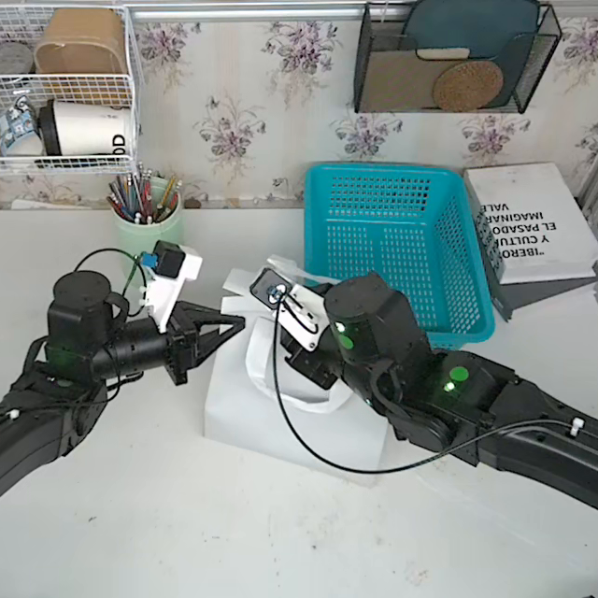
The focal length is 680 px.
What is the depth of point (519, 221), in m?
1.09
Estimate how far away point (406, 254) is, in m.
1.16
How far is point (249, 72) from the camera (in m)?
1.08
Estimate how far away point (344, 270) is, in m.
1.14
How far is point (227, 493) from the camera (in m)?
0.90
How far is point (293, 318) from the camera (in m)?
0.63
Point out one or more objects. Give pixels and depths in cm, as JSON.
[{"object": "teal plate in organizer", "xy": [476, 25], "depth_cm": 94.3}, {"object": "white book with text", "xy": [537, 228], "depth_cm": 108.2}, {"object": "white cylindrical cup", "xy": [64, 129], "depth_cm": 95.9}, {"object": "round cork coaster", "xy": [459, 86], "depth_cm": 99.3}]
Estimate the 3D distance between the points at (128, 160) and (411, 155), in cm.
52.7
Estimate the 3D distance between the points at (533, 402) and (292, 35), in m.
0.71
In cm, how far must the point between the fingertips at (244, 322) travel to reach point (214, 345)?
4.5
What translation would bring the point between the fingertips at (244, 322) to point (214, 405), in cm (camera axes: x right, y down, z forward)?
-3.8, 11.0, 6.4
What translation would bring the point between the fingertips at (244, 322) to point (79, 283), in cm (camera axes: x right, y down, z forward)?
-16.5, -4.9, -11.3
